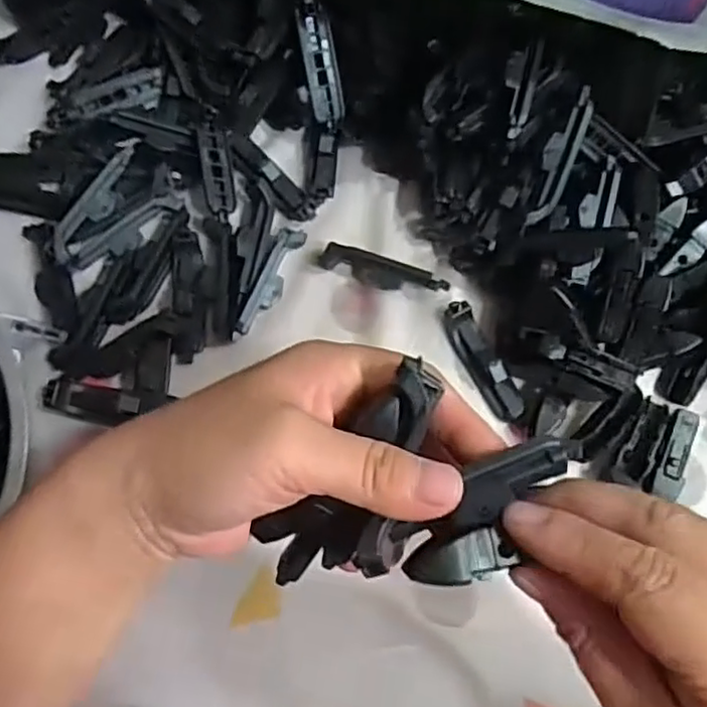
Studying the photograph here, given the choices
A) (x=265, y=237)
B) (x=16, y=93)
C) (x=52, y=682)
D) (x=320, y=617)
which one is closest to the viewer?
(x=52, y=682)

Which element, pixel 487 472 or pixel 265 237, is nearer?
pixel 487 472

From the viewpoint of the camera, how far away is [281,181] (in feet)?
1.324

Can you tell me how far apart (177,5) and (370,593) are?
1.144 feet

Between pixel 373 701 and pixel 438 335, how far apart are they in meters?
0.192

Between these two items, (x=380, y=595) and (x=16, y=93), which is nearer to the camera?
(x=380, y=595)

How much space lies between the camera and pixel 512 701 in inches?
12.45

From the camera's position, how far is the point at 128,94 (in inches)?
16.20

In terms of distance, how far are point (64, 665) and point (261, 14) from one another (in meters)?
0.346

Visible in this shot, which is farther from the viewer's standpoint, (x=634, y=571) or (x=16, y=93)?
(x=16, y=93)

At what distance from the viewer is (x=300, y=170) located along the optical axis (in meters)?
0.418

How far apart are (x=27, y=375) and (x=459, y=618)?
10.14 inches

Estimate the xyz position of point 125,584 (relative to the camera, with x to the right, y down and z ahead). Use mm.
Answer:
(-75, 76, 219)

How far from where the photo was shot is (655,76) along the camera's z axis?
34.3 cm

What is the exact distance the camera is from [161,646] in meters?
0.328

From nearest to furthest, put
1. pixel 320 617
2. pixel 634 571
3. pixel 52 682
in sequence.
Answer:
pixel 634 571 < pixel 52 682 < pixel 320 617

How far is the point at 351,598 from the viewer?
0.344 metres

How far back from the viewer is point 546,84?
368 millimetres

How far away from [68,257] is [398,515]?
0.891 feet

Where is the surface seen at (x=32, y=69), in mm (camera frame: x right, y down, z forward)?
(-211, -186, 435)

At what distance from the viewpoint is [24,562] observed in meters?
0.212

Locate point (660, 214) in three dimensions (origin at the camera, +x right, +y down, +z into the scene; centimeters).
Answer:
(16.7, -7.6, 36.5)

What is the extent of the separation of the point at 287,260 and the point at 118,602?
220 mm
